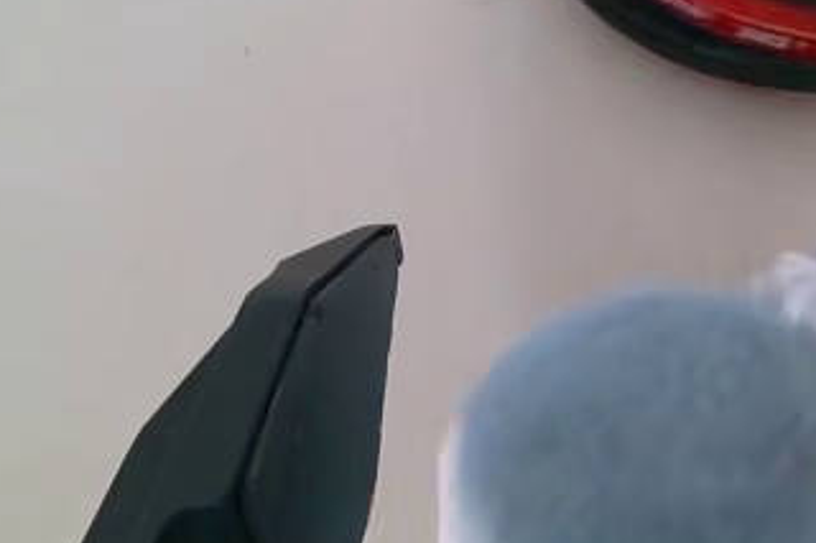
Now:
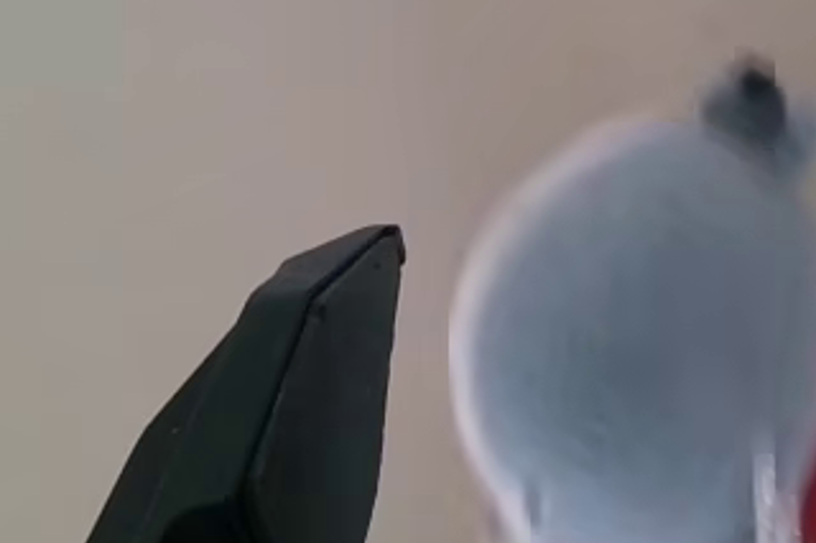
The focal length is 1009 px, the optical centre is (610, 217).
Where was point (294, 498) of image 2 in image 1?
on the gripper
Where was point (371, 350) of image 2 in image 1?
on the gripper
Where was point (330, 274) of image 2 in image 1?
on the gripper
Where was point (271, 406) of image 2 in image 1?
on the gripper
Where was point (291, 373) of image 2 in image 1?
on the gripper
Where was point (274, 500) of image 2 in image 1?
on the gripper
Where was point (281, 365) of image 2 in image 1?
on the gripper
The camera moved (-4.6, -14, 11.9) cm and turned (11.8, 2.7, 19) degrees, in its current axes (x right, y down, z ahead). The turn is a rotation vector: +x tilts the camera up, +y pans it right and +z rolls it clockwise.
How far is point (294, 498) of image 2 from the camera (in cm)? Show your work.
Same point in image 1: it moves with the camera, so can't triangulate
Depth ≈ 8.6 cm
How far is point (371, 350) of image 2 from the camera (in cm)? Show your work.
Same point in image 1: it moves with the camera, so can't triangulate
Depth ≈ 11.2 cm
